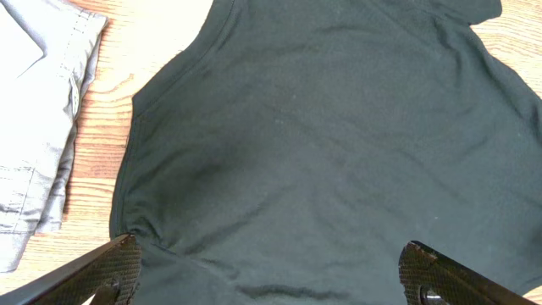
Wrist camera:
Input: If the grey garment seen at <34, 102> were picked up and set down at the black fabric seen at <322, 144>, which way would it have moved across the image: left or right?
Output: right
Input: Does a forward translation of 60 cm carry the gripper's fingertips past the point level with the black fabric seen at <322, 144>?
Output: yes
